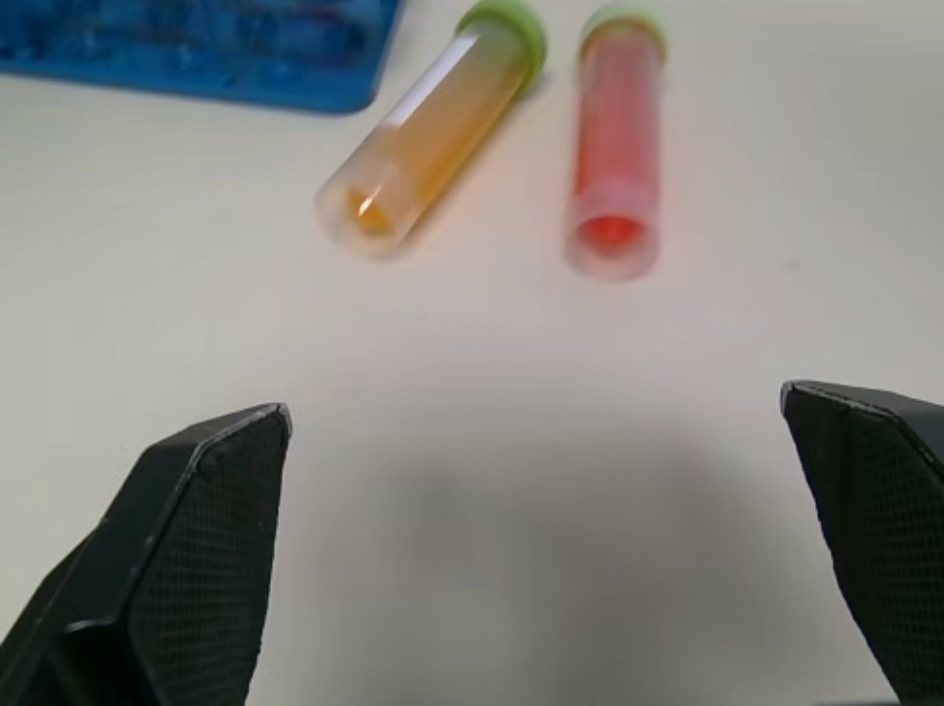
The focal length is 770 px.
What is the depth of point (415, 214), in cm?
22.4
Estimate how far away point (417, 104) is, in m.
0.237
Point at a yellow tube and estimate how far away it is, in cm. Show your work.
Position in the image: (435, 127)
Endpoints: (401, 98), (471, 156)
Span in the image = √((471 − 401)² + (156 − 98)²) = 91 px
Physical span ≈ 2.8 cm
Distance = focal length × physical span / span in the image = 770 × 2.8 / 91 = 23.7 cm
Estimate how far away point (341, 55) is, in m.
0.259
